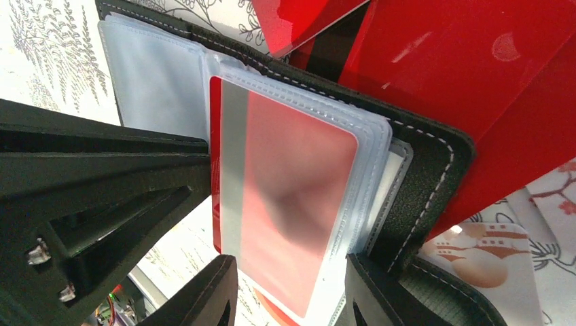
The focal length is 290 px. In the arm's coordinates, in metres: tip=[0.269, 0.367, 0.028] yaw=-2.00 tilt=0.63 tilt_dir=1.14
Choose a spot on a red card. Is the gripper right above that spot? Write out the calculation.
Red card: pixel (293, 20)
Spot straight below the gripper: (309, 254)
Error right in the image ≈ -0.010 m
Error up in the image ≈ 0.073 m
Image right, in the arm's axes = (cos(yaw), sin(yaw)) = (cos(-2.00), sin(-2.00)) = (-0.416, -0.909)
Image up, in the arm's axes = (-sin(yaw), cos(yaw)) = (0.909, -0.416)
Move = error right · image right + error up · image up = -0.010 · (-0.416, -0.909) + 0.073 · (0.909, -0.416) = (0.071, -0.021) m
New position = tip + move = (0.269, 0.367) + (0.071, -0.021) = (0.340, 0.346) m
Distance to move = √(0.071² + (-0.021)²) = 0.074 m
Lined up (within 0.02 m)? 0.074 ≥ 0.02, so no
